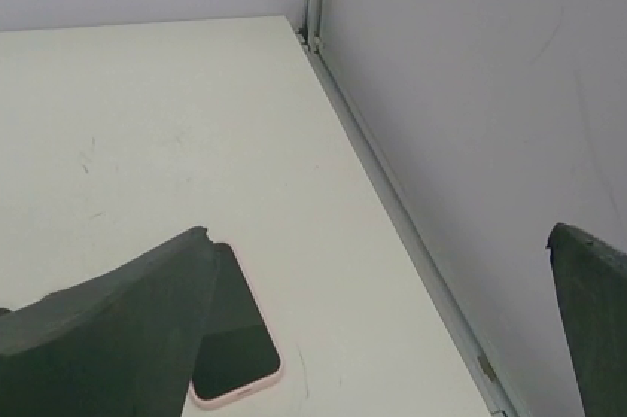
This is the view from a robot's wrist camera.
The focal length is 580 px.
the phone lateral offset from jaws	12.1 cm left
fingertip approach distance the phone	9.6 cm
